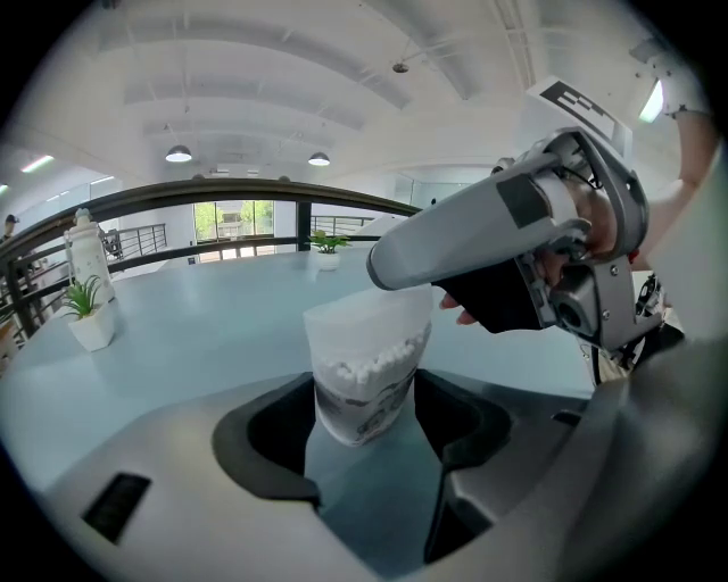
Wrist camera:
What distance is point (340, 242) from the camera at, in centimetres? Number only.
40.2

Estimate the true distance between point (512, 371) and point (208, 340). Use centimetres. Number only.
34.0

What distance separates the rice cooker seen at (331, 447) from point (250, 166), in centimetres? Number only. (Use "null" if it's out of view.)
null

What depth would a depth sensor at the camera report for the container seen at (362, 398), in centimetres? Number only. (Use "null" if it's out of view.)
6.6

